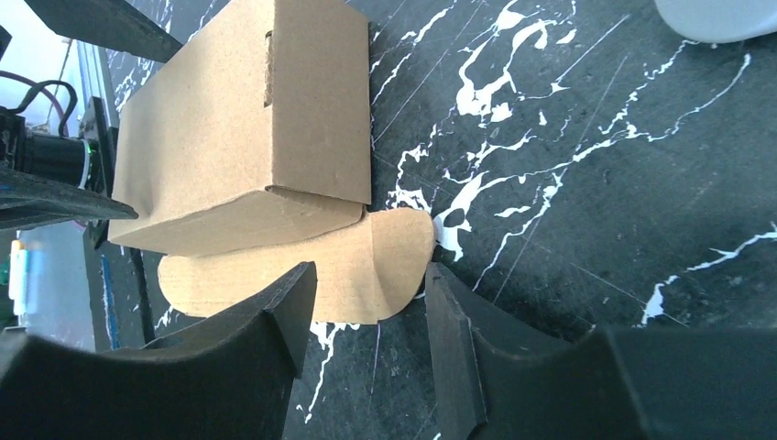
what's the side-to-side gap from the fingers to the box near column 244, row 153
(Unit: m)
For the box near column 244, row 153: 0.047 m left.
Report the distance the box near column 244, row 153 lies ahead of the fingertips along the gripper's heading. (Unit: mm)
I'd say 35 mm.
